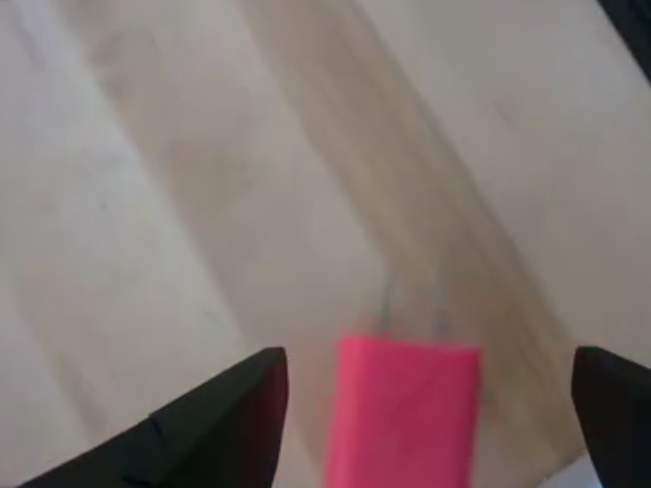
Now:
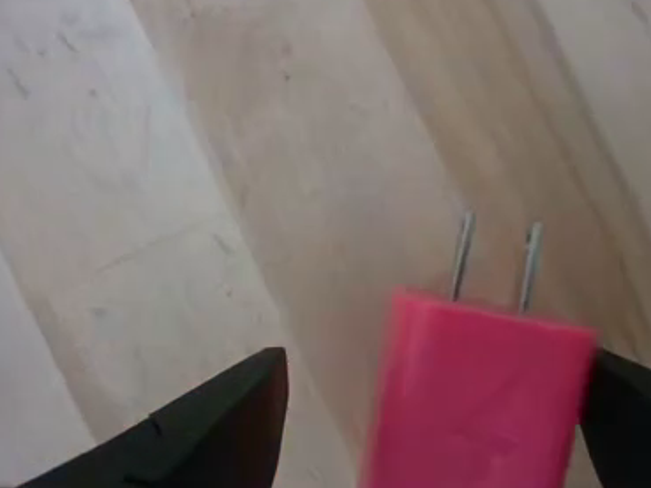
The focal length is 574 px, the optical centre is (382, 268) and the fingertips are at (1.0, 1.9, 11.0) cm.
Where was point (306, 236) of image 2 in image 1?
[271, 303]
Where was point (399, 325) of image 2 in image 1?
[343, 359]
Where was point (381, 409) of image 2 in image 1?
[336, 423]
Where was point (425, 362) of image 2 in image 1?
[364, 384]
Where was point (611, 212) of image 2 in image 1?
[499, 262]
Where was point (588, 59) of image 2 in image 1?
[471, 148]
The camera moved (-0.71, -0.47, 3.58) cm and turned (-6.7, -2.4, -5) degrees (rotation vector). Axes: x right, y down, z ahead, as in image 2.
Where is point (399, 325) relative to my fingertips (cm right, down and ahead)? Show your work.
Same point in image 1: (343, 359)
Lens distortion: small
With the camera's turn undone = (343, 359) rotated by (6.7, 2.4, 5) degrees = (363, 288)
Shift in y = 288 − 325 = -37 px
Pixels from centre = 288 − 268 = 20 px
Depth = (focal length × move down − pixels from centre × move ahead) / shift = (574 × (-0.47) − 20 × 3.58) / (-37) = (-269.78 − 71.6) / (-37) = -341.38 / (-37) = 9.2 cm
Right of the camera = (x − centre x) × depth / focal length = (399 − 382) × 9.2 / 574 = 0.3 cm
Down from the camera = (y − centre y) × depth / focal length = (325 − 268) × 9.2 / 574 = 0.9 cm
Offset = (right, down, depth) − fingertips = (0.3, 0.9, 9.2) − (1.0, 1.9, 11.0) = (-0.7, -1.0, -1.8) cm
Between the fingers? maybe
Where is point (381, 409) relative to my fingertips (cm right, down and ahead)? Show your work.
Same point in image 1: (336, 423)
Lens distortion: small
With the camera's turn undone = (336, 423) rotated by (6.7, 2.4, 5) degrees = (351, 349)
Shift in y = 349 − 409 = -60 px
Pixels from centre = 349 − 268 = 81 px
Depth = (focal length × move down − pixels from centre × move ahead) / shift = (574 × (-0.47) − 81 × 3.58) / (-60) = (-269.78 − 289.98) / (-60) = -559.76 / (-60) = 9.3 cm
Right of the camera = (x − centre x) × depth / focal length = (381 − 382) × 9.3 / 574 = 0.0 cm
Down from the camera = (y − centre y) × depth / focal length = (409 − 268) × 9.3 / 574 = 2.3 cm
Offset = (right, down, depth) − fingertips = (0.0, 2.3, 9.3) − (1.0, 1.9, 11.0) = (-1.0, 0.4, -1.7) cm
Between the fingers? yes
